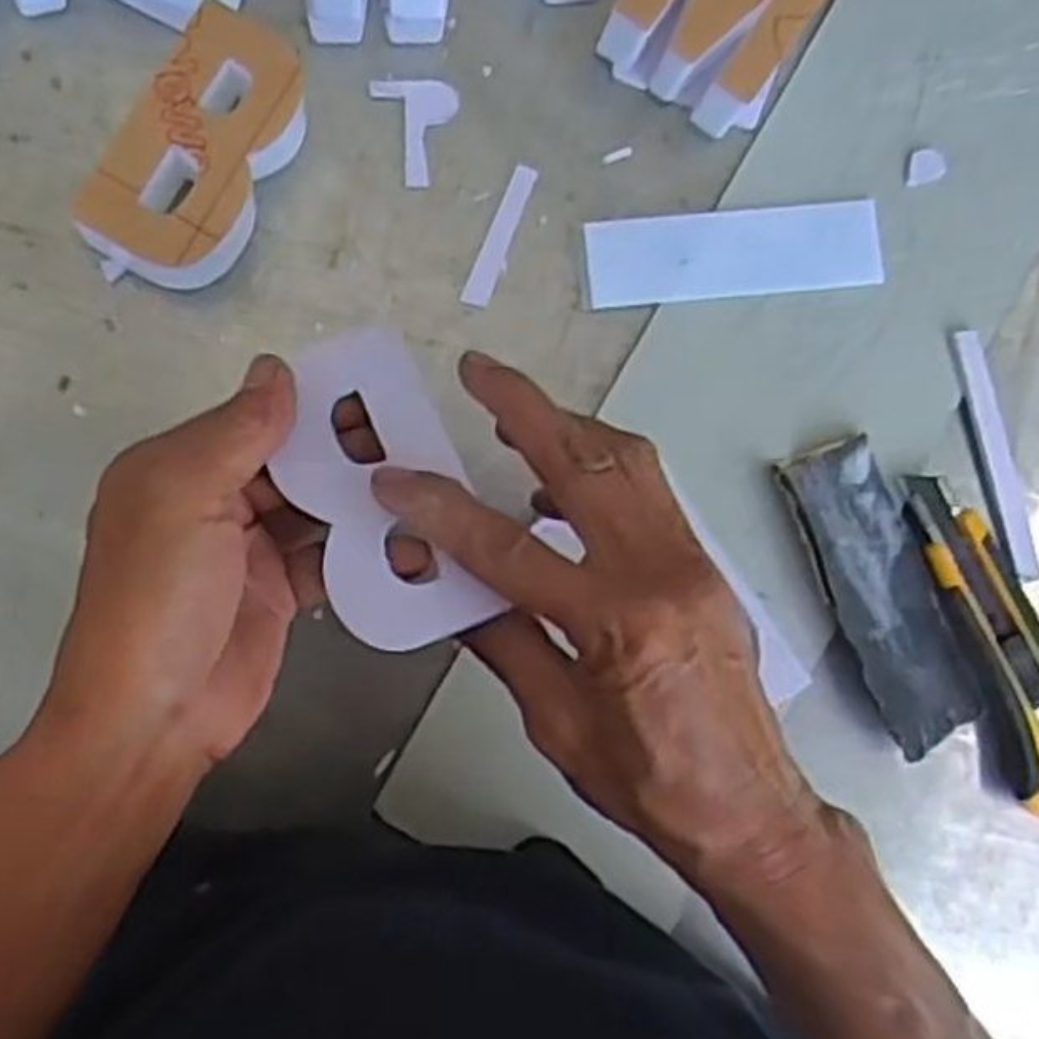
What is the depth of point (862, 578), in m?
0.50
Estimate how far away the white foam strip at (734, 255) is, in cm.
52.5
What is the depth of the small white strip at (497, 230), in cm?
52.6
